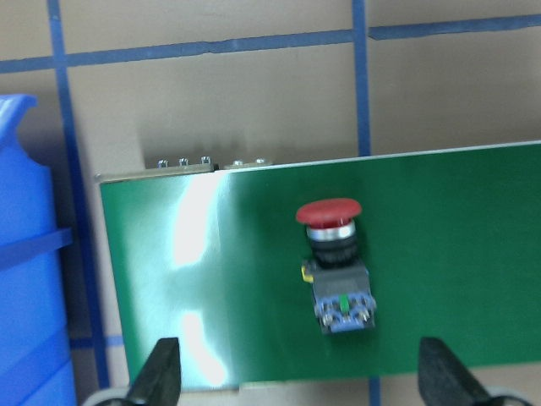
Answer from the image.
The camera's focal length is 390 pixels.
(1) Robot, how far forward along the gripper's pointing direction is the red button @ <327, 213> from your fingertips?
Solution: About 8.8 centimeters.
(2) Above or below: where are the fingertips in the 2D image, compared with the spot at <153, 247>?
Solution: Below.
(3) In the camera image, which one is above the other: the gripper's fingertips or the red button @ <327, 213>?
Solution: The red button @ <327, 213>.
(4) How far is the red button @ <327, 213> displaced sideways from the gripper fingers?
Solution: Right 2.2 centimeters.
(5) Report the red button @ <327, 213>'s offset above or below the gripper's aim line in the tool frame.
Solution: Up 4.3 centimeters.
